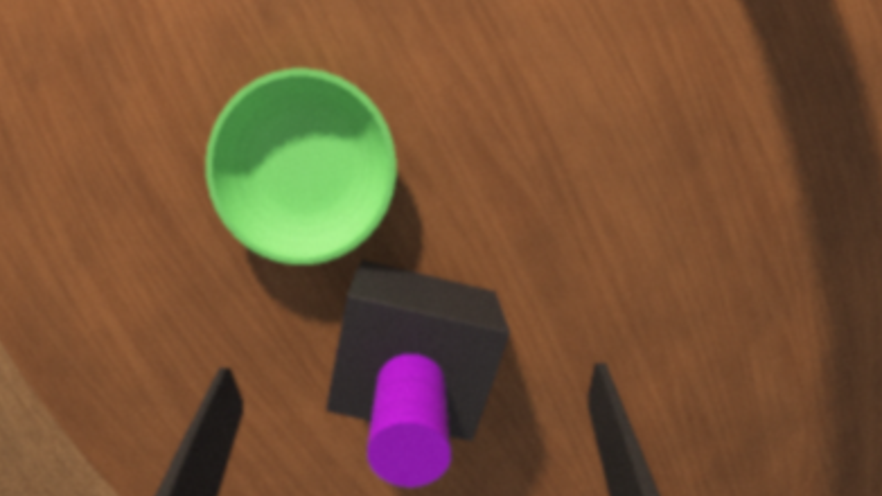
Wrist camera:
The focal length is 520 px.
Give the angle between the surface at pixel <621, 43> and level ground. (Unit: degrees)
0 degrees
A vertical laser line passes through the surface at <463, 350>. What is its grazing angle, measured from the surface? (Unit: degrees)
90 degrees
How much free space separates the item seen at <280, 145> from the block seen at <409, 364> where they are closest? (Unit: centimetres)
1 cm
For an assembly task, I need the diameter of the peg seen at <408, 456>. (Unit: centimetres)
3 cm
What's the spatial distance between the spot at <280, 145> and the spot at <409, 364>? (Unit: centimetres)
12 cm
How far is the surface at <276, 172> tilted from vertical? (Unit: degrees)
90 degrees
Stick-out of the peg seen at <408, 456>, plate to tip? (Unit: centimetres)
5 cm
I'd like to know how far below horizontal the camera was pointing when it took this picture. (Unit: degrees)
74 degrees
